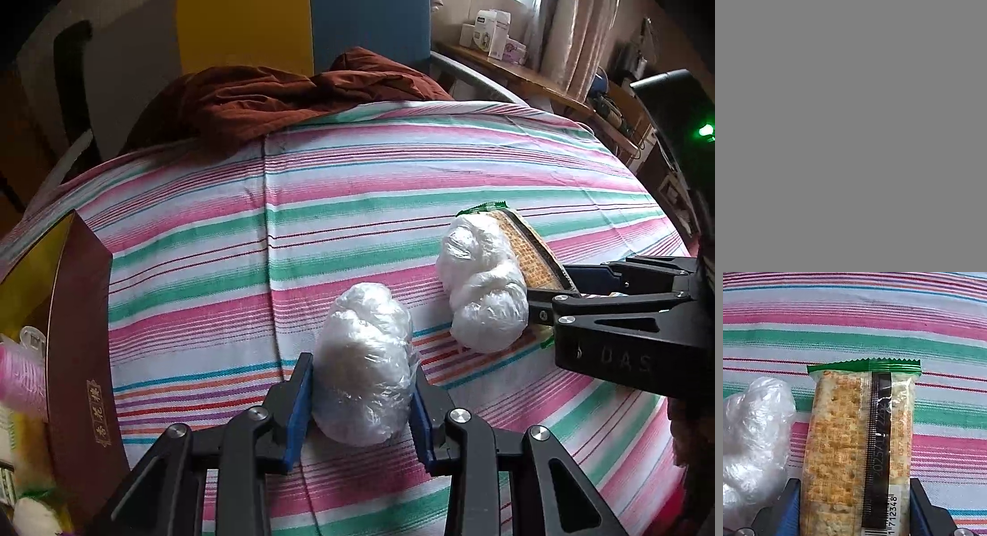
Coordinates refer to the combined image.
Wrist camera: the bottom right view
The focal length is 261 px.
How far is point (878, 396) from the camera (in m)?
0.123
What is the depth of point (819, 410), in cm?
12.2
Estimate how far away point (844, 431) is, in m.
0.116
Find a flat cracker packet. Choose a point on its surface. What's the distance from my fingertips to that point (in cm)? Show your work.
Where the fingertips would meet: at (854, 486), depth ≈ 12.9 cm
Flat cracker packet: at (856, 466), depth ≈ 10.9 cm
Ahead = object depth − fingertip depth = 10.9 − 12.9 = -2.0 cm
Right of the fingertips ≈ 0.1 cm
Down from the fingertips ≈ -1.5 cm
Total distance = √(ahead² + right² + down²) = √((-2.0)² + 0.1² + (-1.5)²) = 2.5 cm
